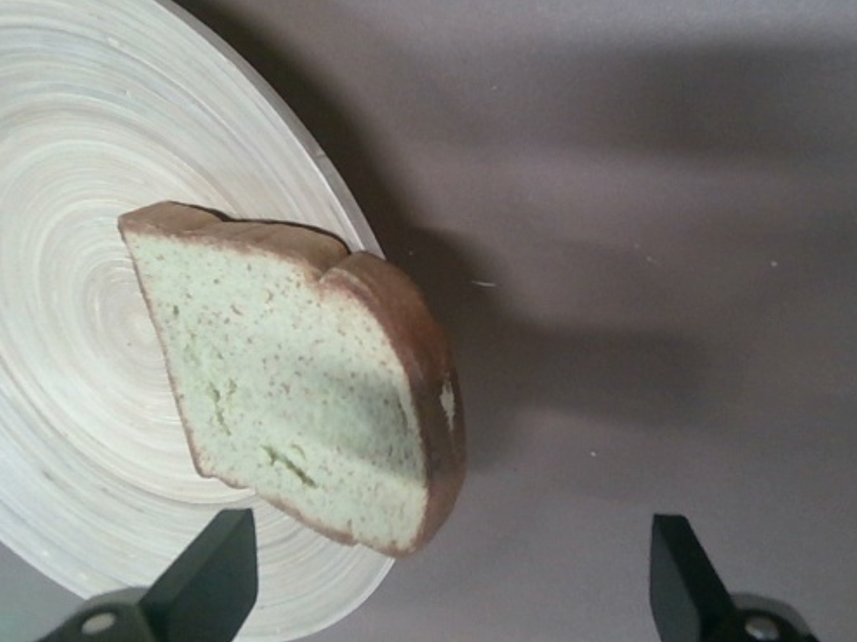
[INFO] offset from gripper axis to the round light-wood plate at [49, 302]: 20.1 centimetres left / 3.4 centimetres up.
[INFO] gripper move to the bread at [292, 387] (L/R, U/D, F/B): 6.0 centimetres left / 1.8 centimetres up / 6.5 centimetres forward.
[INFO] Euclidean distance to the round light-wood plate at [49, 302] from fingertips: 25.6 centimetres.
